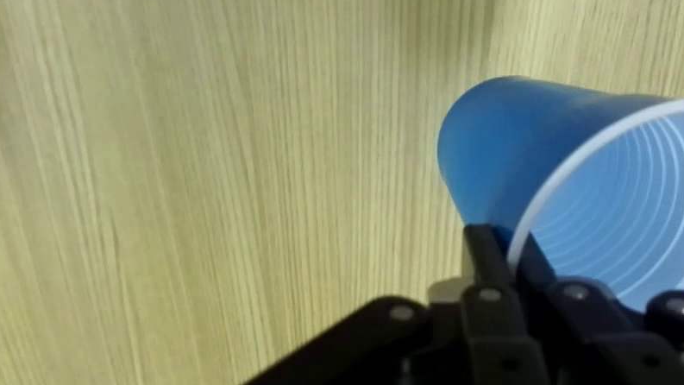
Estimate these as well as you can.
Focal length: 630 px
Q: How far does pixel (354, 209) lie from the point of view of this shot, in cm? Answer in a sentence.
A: Pixel (354, 209) has a depth from the camera of 39.1cm.
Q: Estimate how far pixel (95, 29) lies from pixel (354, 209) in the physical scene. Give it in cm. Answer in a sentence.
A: Taking depth into account, pixel (354, 209) and pixel (95, 29) are 17.4cm apart.
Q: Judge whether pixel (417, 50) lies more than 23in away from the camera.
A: nope
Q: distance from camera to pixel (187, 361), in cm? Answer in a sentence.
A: The camera is separated from pixel (187, 361) by 45.9cm.
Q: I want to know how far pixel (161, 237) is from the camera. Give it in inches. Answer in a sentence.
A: Relative to the camera, pixel (161, 237) sits at a depth of 16.1in.
